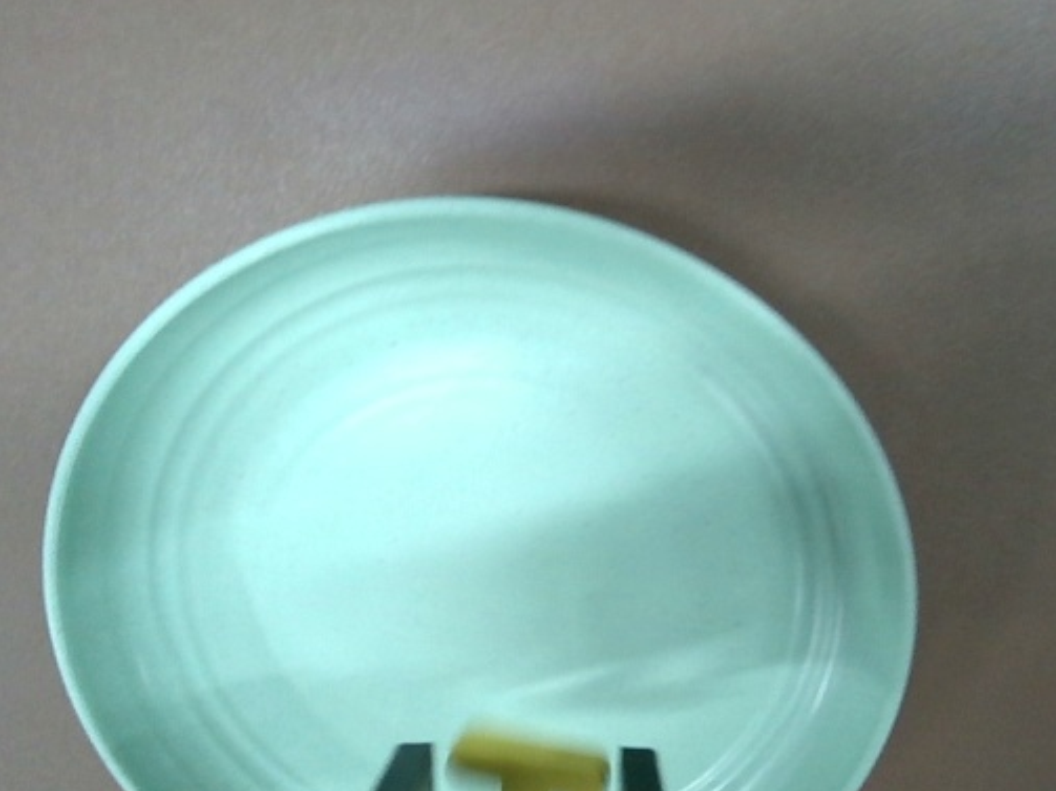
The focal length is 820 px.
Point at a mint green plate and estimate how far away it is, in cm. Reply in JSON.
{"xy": [439, 466], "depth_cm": 19.7}
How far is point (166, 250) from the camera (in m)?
0.183
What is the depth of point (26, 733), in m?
0.231
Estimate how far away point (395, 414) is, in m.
0.192
